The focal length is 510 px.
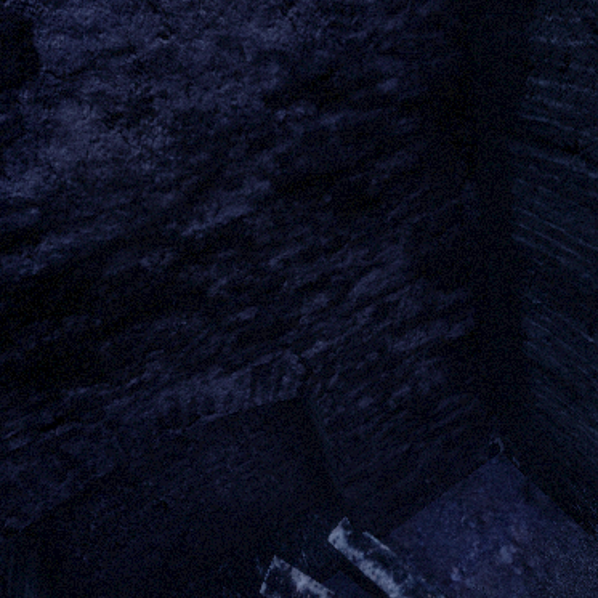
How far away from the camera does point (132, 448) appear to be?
7.17 ft

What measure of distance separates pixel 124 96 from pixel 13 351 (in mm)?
918

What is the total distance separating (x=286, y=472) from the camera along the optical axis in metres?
3.17

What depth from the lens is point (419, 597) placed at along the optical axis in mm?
2788

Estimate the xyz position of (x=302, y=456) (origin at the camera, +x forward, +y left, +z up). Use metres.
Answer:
(3.17, -0.03, -0.90)

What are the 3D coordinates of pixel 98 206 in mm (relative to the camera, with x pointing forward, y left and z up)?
(1717, 653, 315)

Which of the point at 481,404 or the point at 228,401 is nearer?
the point at 228,401

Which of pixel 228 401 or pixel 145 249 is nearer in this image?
pixel 145 249

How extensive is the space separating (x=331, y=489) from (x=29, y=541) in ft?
5.30

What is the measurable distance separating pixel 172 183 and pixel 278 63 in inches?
22.4

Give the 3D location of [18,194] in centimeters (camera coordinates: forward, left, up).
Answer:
(161, 85, 33)

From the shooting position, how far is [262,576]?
10.3 feet

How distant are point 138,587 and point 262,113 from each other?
104 inches

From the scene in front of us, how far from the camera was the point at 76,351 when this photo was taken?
1908 mm

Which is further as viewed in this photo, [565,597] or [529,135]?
[565,597]

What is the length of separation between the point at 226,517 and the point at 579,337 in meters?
2.14

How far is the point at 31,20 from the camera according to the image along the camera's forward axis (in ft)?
4.64

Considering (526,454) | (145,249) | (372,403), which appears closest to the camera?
(145,249)

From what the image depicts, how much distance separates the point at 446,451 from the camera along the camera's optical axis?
3197 mm

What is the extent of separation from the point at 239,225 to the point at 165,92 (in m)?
0.55

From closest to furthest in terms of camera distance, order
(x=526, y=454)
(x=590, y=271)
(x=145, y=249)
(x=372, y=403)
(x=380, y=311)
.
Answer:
(x=145, y=249) → (x=590, y=271) → (x=380, y=311) → (x=372, y=403) → (x=526, y=454)

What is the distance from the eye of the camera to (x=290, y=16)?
5.56 feet

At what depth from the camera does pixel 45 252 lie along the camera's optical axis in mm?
1714
